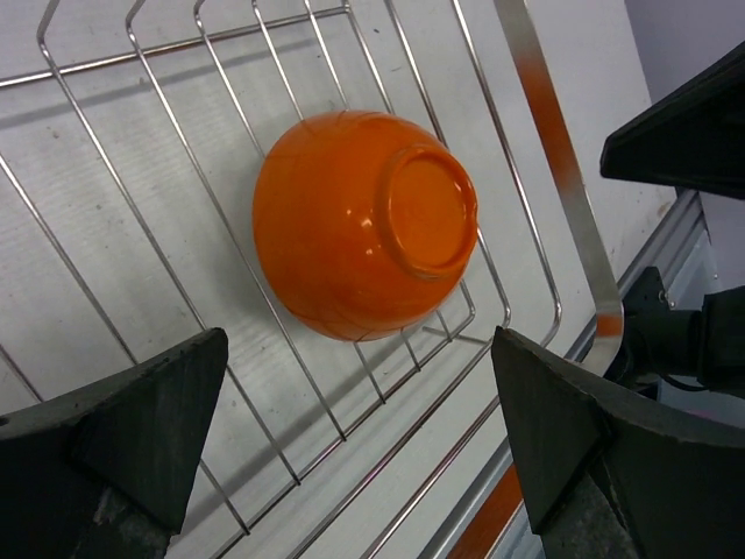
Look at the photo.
How big is the gap between the gripper tips and the dish rack at (x=82, y=92)? Round it. Reply in plain English. Answer: The gap is 0.16 metres.
What's the approach-axis offset to the orange bowl at (x=366, y=203) from the fingertips? Round it. Reply in plain English. Answer: 0.06 metres more.
